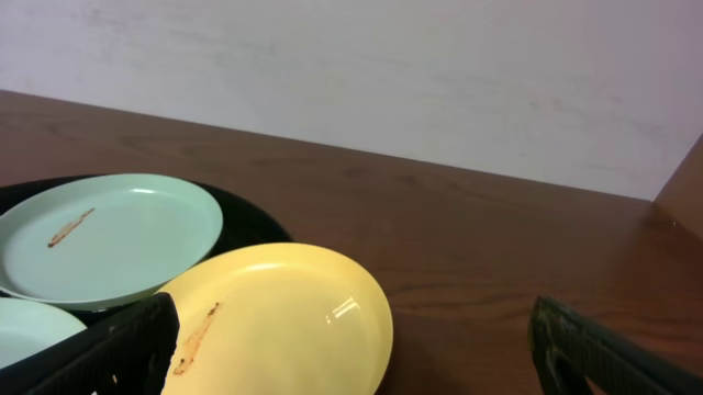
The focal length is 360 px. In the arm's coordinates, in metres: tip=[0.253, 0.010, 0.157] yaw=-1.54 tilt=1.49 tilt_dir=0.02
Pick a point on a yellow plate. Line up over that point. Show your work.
Yellow plate: at (287, 333)
Where the gripper would land: below the image
Error right in the image ≈ -0.030 m
Error up in the image ≈ 0.117 m
Image right, in the arm's axes = (cos(yaw), sin(yaw)) = (cos(-1.54), sin(-1.54)) = (0.031, -1.000)
Image up, in the arm's axes = (-sin(yaw), cos(yaw)) = (1.000, 0.031)
Move = error right · image right + error up · image up = -0.030 · (0.031, -1.000) + 0.117 · (1.000, 0.031) = (0.116, 0.034) m
Target = tip + move = (0.253, 0.010) + (0.116, 0.034) = (0.369, 0.044) m
Distance to move = √(0.116² + 0.034²) = 0.121 m
Lined up before the move (within 0.02 m)? 0.121 ≥ 0.02, so no
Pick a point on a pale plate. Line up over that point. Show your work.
Pale plate: at (103, 236)
Where the gripper would land: below the image
Error right in the image ≈ -0.218 m
Error up in the image ≈ 0.207 m
Image right, in the arm's axes = (cos(yaw), sin(yaw)) = (cos(-1.54), sin(-1.54)) = (0.031, -1.000)
Image up, in the arm's axes = (-sin(yaw), cos(yaw)) = (1.000, 0.031)
Move = error right · image right + error up · image up = -0.218 · (0.031, -1.000) + 0.207 · (1.000, 0.031) = (0.200, 0.224) m
Target = tip + move = (0.253, 0.010) + (0.200, 0.224) = (0.453, 0.234) m
Distance to move = √(0.200² + 0.224²) = 0.300 m
Lined up before the move (within 0.02 m)? 0.300 ≥ 0.02, so no
